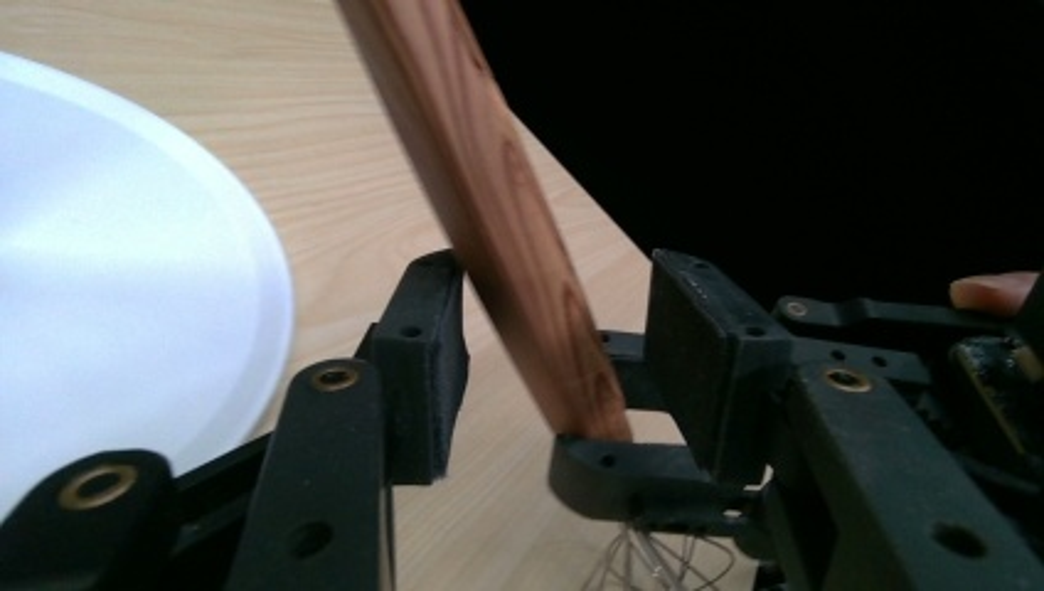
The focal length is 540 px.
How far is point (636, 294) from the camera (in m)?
0.410
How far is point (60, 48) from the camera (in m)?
0.243
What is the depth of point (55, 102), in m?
0.211
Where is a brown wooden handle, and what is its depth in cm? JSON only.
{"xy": [414, 43], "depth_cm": 8.4}
